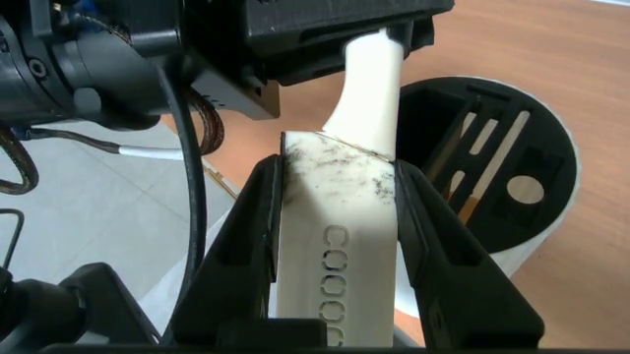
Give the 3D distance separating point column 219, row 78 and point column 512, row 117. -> Around 7.7 in
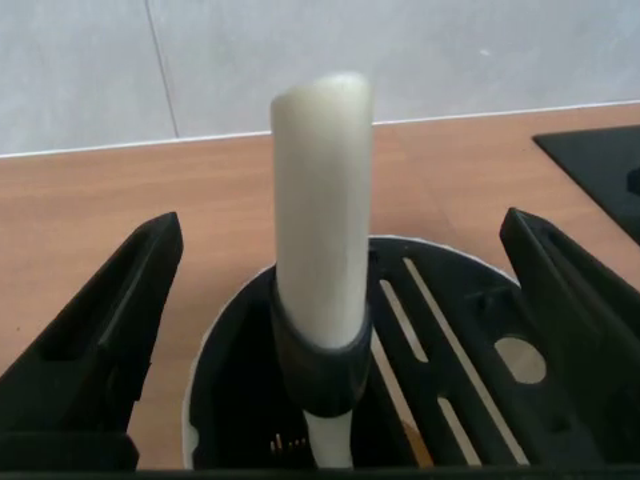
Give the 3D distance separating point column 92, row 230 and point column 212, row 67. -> Around 10.8 in
